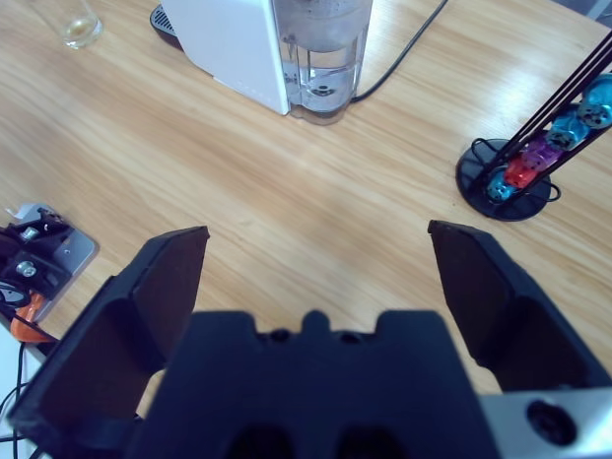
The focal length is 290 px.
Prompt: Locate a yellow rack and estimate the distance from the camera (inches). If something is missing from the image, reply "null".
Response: null

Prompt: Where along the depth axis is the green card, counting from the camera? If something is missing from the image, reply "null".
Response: null

Prompt: What is the Euclidean distance between the spot at (412, 277) and the spot at (294, 236)?
Response: 5.6 in

Prompt: At which pixel can you see the black capsule rack, and how far away, in inches? If something is missing from the image, reply "null".
Response: (528, 159), 10.4 in

